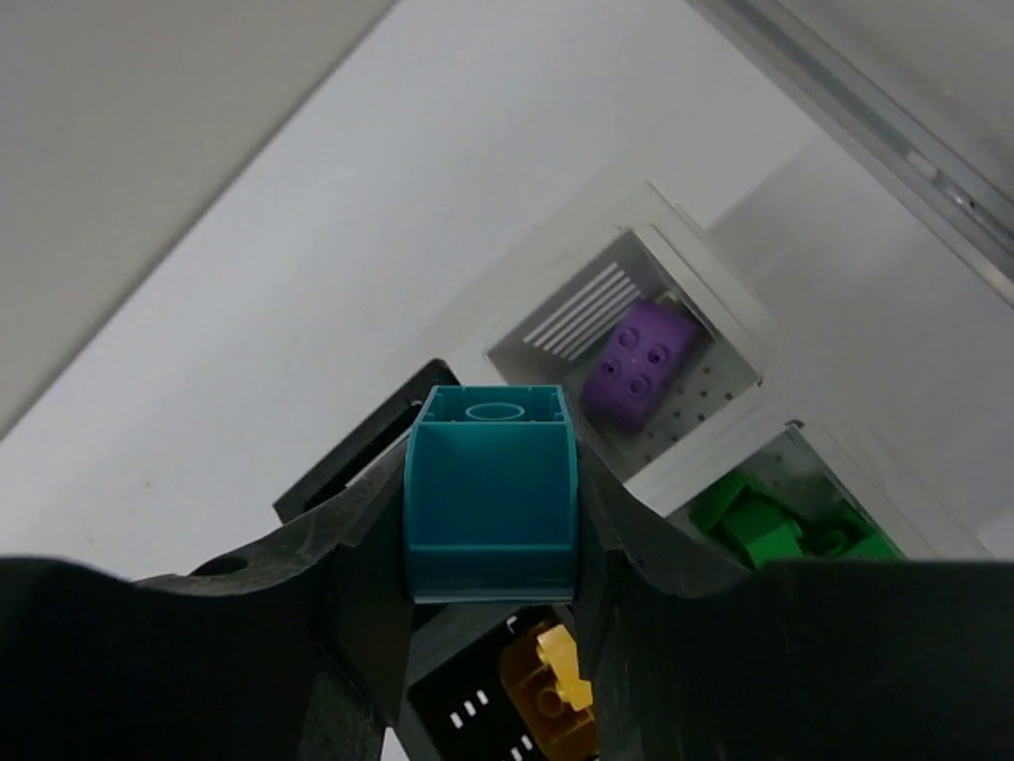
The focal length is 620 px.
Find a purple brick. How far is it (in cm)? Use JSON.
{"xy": [653, 340], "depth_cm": 29.4}
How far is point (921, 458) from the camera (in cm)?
30.0
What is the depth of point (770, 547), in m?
0.249
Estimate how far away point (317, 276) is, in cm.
45.4
